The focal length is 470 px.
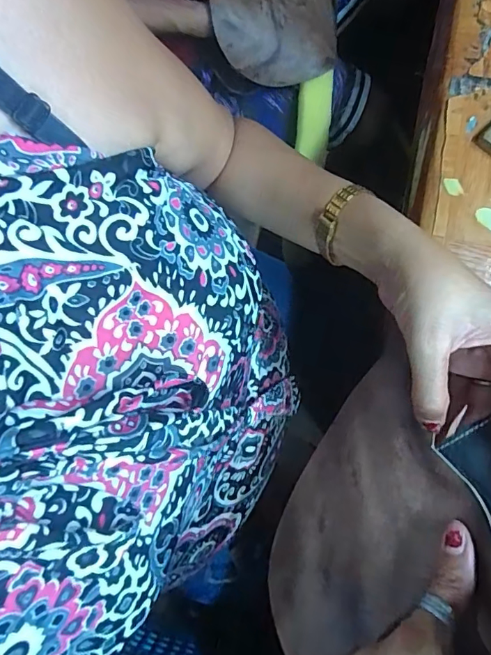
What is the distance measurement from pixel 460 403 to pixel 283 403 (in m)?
0.144

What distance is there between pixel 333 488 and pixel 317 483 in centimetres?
1.2

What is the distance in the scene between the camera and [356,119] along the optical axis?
0.670 m

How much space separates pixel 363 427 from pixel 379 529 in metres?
0.058

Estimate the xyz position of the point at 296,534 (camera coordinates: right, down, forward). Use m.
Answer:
(0.035, 0.127, 0.323)

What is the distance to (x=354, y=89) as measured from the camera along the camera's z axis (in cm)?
64.4

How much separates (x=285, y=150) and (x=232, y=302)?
15.3 centimetres

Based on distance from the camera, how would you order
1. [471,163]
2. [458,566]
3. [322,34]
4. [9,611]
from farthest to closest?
[322,34], [471,163], [458,566], [9,611]

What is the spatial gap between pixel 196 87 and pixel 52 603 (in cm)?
29.4

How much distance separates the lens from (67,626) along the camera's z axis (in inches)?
9.69

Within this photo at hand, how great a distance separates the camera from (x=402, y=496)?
0.289 metres

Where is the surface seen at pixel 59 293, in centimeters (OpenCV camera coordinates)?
(-7.6, -1.6, 20.1)

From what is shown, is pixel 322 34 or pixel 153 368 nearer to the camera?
pixel 153 368

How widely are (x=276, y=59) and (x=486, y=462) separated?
1.735ft

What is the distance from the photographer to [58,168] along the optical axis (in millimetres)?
184

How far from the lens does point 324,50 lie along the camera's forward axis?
0.579m

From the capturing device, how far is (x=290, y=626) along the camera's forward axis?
306mm

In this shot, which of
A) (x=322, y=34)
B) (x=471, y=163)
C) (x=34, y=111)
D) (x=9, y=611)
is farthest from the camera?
(x=322, y=34)

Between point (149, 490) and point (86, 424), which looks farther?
point (149, 490)

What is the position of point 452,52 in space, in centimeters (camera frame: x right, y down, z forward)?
(20.7, -27.5, 41.5)

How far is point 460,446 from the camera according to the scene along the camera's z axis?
0.903 feet

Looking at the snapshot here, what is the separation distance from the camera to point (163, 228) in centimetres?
23.5

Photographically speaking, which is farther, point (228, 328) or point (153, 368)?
point (228, 328)
